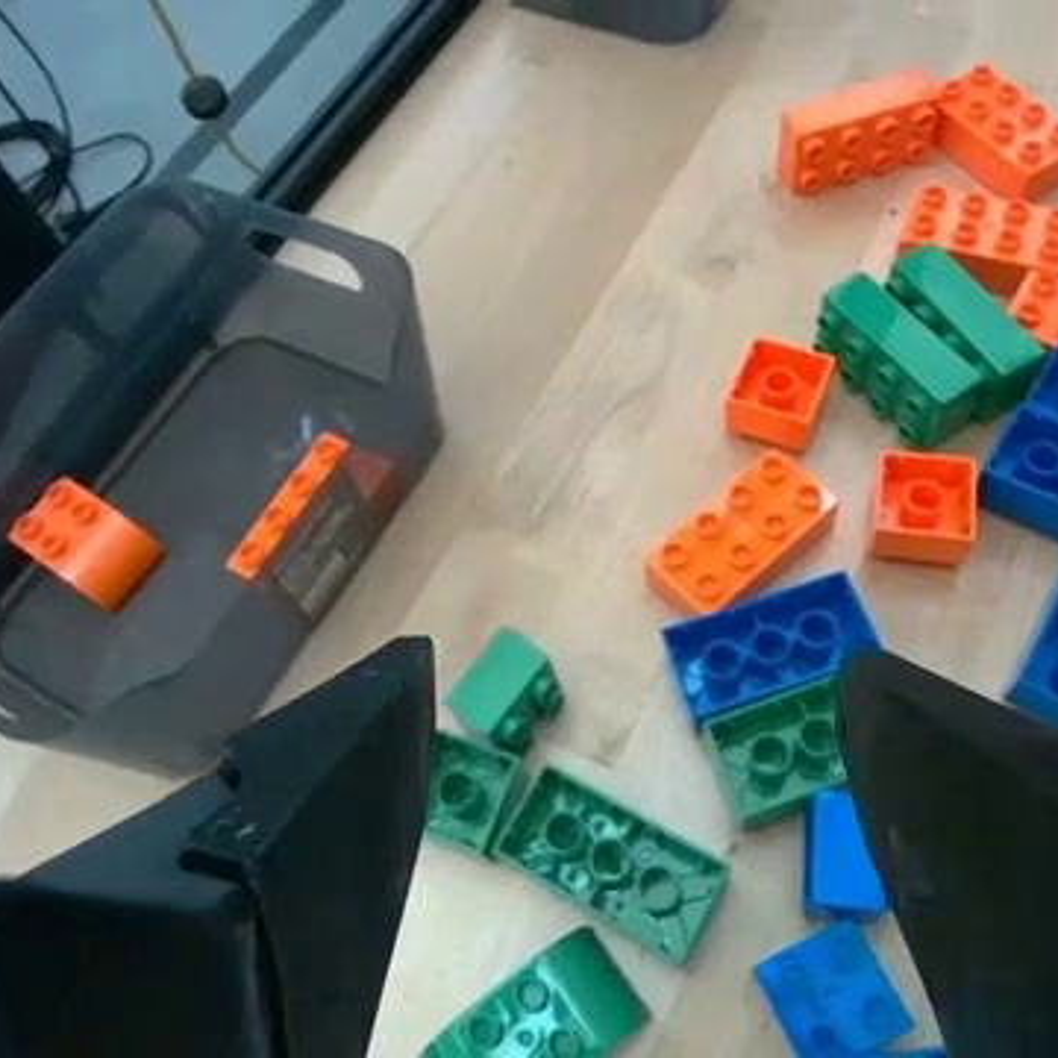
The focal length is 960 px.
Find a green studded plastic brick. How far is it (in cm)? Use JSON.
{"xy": [583, 841], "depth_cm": 29.4}
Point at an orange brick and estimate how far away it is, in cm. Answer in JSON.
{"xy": [739, 542], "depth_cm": 33.0}
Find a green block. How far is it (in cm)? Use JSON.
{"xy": [771, 745], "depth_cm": 30.3}
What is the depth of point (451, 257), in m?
0.443
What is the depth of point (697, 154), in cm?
45.2
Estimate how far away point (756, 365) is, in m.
0.371
